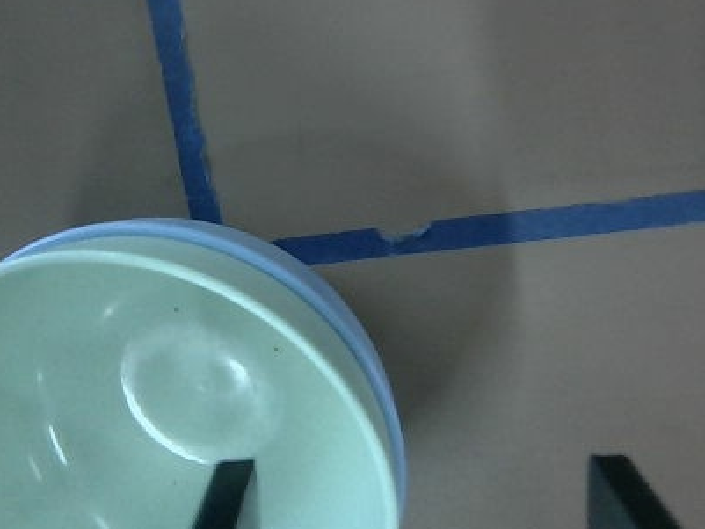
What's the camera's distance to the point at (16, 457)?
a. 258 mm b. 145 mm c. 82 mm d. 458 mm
a.

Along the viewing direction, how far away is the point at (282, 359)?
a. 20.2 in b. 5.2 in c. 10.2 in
c.

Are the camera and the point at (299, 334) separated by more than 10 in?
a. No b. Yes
a.

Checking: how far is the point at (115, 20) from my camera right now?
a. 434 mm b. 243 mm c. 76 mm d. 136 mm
b.

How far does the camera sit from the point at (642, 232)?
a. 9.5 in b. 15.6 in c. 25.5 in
a.

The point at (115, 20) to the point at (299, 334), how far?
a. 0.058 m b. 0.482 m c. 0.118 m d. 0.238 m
c.

